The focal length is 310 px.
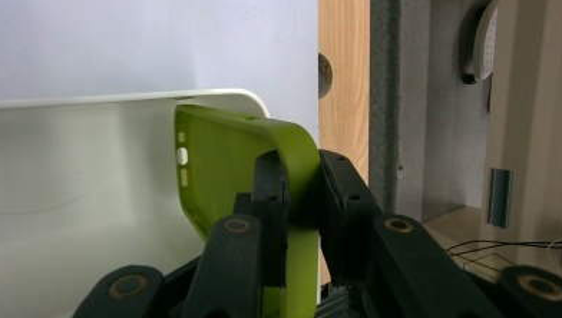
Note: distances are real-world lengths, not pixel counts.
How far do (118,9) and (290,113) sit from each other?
161 mm

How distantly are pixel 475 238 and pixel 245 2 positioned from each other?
1494 millimetres

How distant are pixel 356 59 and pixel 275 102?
0.137 m

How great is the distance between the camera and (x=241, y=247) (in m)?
0.063

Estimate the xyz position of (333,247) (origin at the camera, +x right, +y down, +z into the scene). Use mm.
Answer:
(13, 23, 80)

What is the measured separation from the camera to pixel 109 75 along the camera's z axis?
0.211 m

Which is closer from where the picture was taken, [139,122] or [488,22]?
[139,122]

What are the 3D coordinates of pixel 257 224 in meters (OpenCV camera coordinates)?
(-0.005, 0.015, 0.070)

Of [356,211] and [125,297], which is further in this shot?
[356,211]

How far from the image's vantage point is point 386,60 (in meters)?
1.302

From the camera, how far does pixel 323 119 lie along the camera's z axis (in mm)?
348

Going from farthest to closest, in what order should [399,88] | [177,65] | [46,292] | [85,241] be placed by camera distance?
[399,88] > [177,65] > [85,241] > [46,292]

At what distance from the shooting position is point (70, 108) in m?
0.200

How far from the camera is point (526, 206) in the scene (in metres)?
1.083

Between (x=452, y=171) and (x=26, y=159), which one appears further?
(x=452, y=171)

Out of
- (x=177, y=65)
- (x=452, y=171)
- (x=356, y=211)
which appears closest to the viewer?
(x=356, y=211)

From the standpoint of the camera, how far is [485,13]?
4.921ft

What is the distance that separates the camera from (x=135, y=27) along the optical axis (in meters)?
0.216

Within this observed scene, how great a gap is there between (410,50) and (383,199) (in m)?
0.667

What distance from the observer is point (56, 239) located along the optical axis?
20.4cm

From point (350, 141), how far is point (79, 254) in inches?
11.41

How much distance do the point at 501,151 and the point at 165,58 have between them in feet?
4.122

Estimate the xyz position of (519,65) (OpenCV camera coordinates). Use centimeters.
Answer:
(80.1, -31.5, 105.7)
